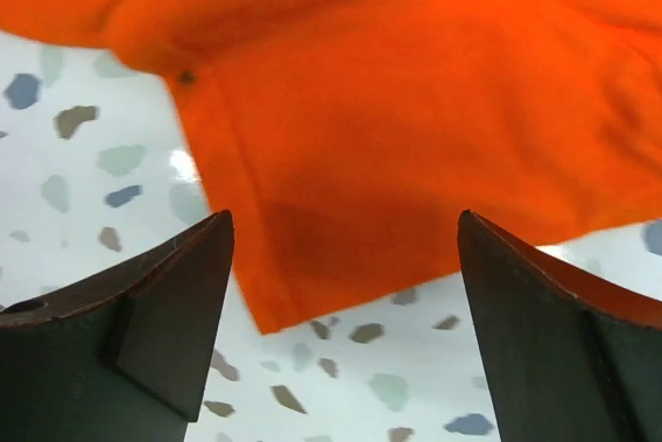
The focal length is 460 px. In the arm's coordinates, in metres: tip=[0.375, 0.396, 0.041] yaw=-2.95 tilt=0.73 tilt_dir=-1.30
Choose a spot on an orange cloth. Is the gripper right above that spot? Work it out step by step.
Orange cloth: at (389, 57)
Where the gripper would land: (348, 208)
Error right in the image ≈ 0.015 m
Error up in the image ≈ 0.055 m
Image right, in the arm's axes = (cos(yaw), sin(yaw)) = (cos(-2.95), sin(-2.95)) = (-0.982, -0.190)
Image up, in the arm's axes = (-sin(yaw), cos(yaw)) = (0.190, -0.982)
Move = error right × image right + error up × image up = 0.015 × (-0.982, -0.190) + 0.055 × (0.190, -0.982) = (-0.004, -0.057) m
Target = tip + move = (0.375, 0.396) + (-0.004, -0.057) = (0.371, 0.339) m
Distance to move = √((-0.004)² + (-0.057)²) = 0.057 m
Lined up (within 0.02 m)? 0.057 ≥ 0.02, so no
